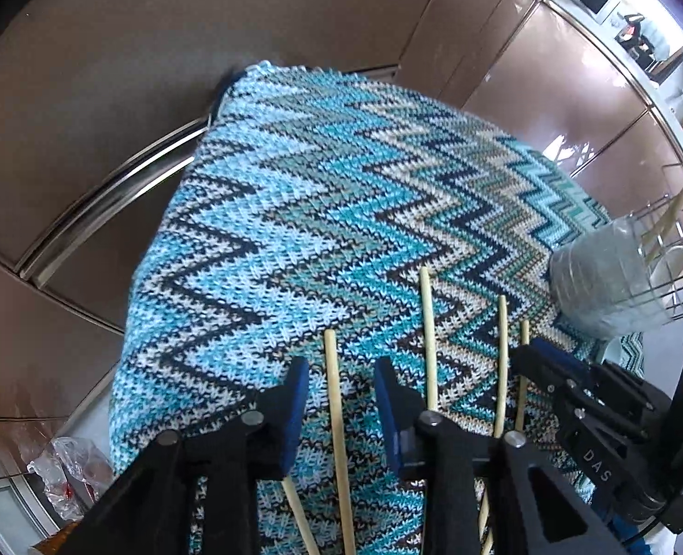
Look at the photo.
- Tell me the distance from the viewpoint to the spot at (169,95).
- around 166 millimeters
- Depth reading at the spot at (186,269)?
- around 134 millimeters
- So how far is the zigzag knitted cloth at (300,210) from the spot at (206,173)?
- around 67 millimeters
